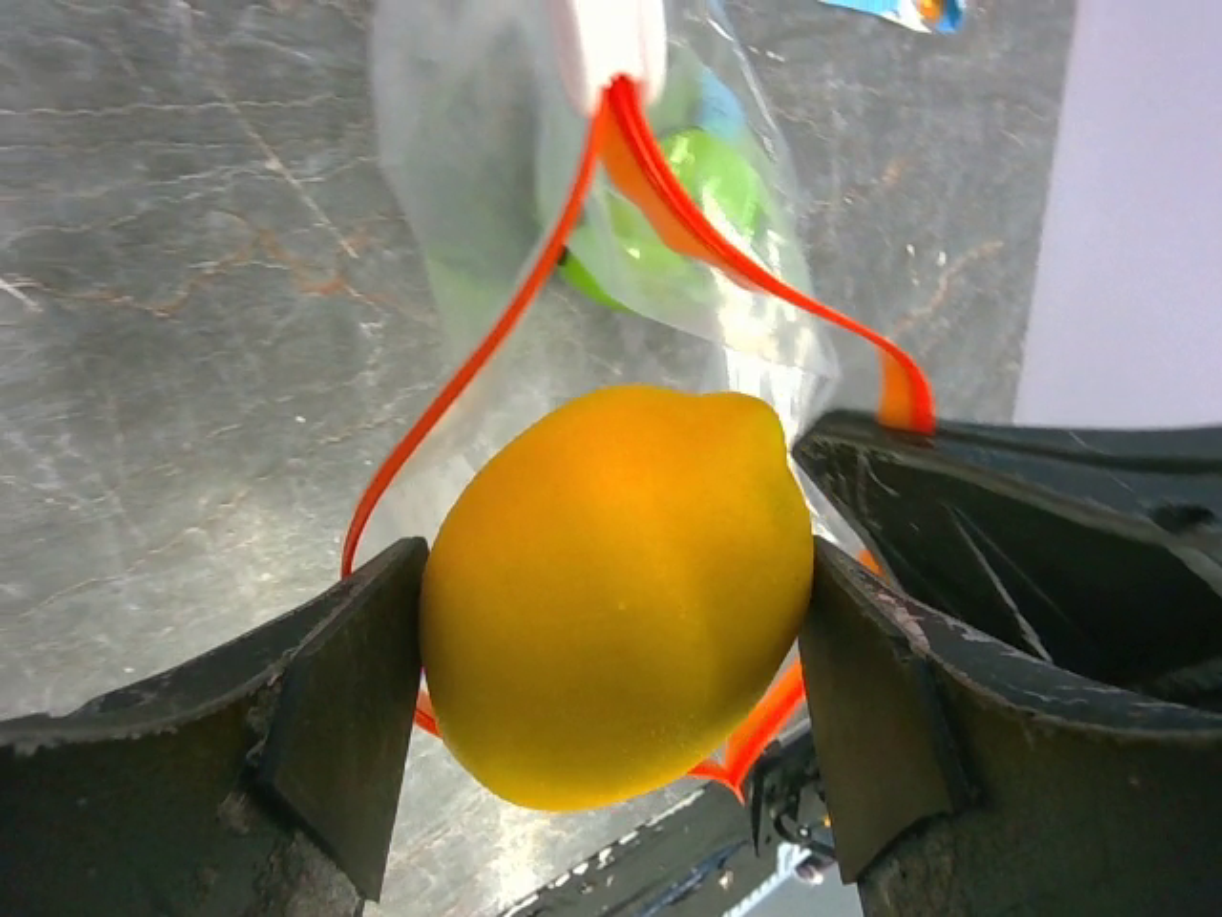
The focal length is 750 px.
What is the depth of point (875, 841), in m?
0.103
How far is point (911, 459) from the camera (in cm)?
16.0
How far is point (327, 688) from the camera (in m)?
0.095
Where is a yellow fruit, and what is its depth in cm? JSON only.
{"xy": [617, 574], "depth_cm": 11.1}
